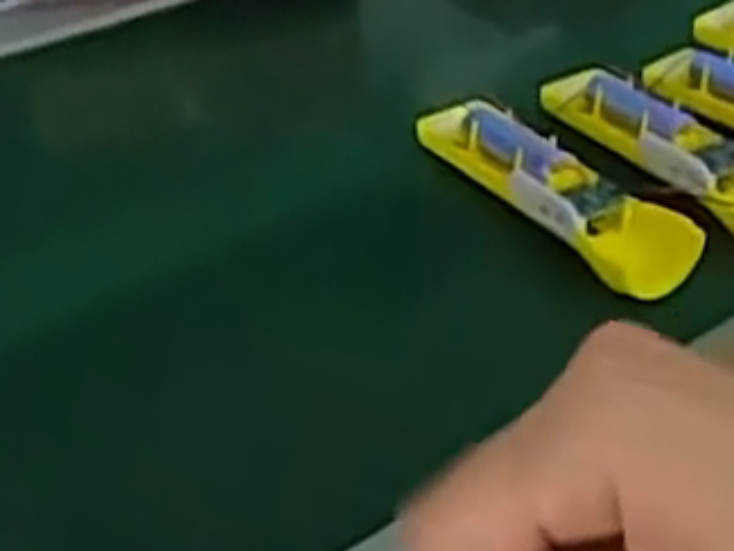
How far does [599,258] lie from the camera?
0.62 metres

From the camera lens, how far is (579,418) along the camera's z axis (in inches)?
10.17

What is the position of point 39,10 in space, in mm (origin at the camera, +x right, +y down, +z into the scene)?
(-174, -142, 776)

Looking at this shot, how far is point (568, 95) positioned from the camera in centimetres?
72.4

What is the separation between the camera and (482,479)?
0.26 metres

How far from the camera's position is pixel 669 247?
2.036 ft

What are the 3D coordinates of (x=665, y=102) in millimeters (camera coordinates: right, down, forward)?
(151, -87, 714)

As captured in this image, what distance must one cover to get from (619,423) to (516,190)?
1.324 feet

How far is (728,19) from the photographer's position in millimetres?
774

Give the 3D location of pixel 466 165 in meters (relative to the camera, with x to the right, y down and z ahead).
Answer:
(0.048, -0.053, 0.689)

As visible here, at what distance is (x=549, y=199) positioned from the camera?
0.64 meters

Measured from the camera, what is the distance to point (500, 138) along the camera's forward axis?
0.68 m

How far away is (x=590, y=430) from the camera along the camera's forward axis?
10.05 inches

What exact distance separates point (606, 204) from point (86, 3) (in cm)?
31.6
